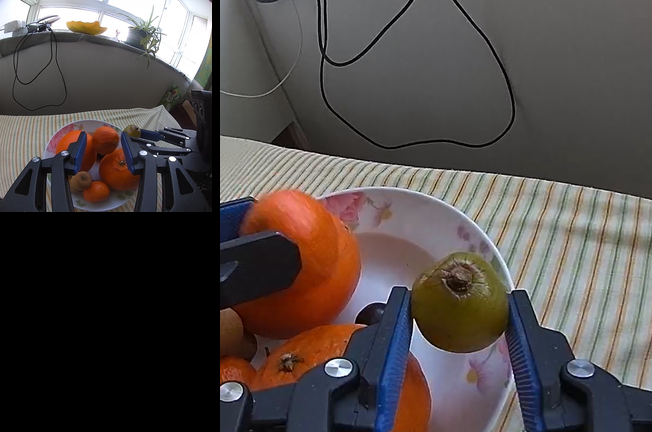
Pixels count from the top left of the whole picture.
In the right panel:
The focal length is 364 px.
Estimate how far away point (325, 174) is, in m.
0.285
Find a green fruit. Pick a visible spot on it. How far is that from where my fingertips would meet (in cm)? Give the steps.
Where the fingertips would meet: at (457, 308), depth ≈ 12.9 cm
Green fruit: at (459, 302), depth ≈ 10.3 cm
Forward = object depth − fingertip depth = 10.3 − 12.9 = -2.6 cm
Right of the fingertips ≈ 0.0 cm
Down from the fingertips ≈ -0.9 cm
Distance = √(forward² + right² + down²) = √((-2.6)² + 0.0² + (-0.9)²) = 2.8 cm
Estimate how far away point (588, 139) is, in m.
0.427
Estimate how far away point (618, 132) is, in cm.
40.1
